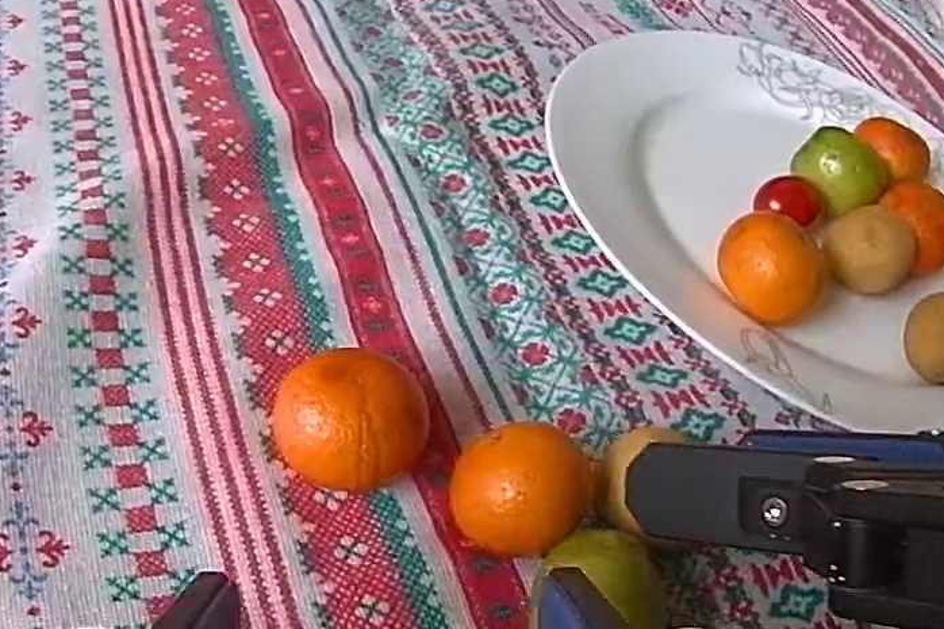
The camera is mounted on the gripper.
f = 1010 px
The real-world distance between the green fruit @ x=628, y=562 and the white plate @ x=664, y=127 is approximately 19.2cm.
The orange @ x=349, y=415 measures 3.3cm across.
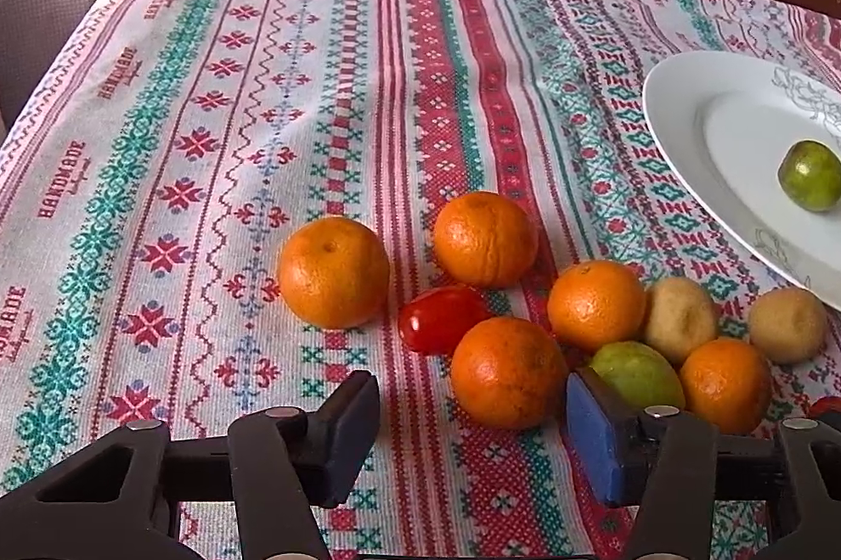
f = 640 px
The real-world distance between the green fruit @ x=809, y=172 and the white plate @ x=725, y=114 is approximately 6.5cm.
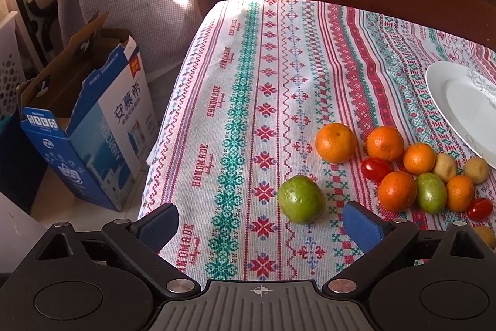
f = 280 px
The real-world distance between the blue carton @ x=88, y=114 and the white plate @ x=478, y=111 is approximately 56.6cm.
